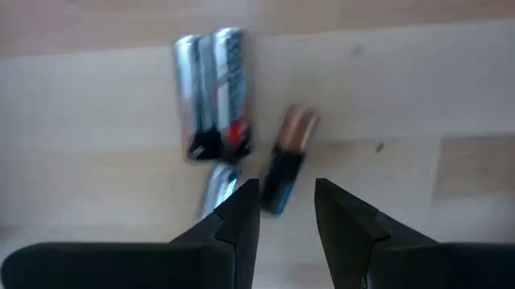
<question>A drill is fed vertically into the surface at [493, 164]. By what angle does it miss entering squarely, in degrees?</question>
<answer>About 0 degrees</answer>
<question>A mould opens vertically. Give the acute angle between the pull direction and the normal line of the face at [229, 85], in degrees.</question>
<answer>About 26 degrees</answer>
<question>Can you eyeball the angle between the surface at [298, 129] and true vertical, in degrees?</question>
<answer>About 85 degrees</answer>
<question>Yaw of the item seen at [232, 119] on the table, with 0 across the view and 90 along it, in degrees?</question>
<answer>About 89 degrees</answer>
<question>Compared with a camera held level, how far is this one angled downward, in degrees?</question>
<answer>About 70 degrees</answer>
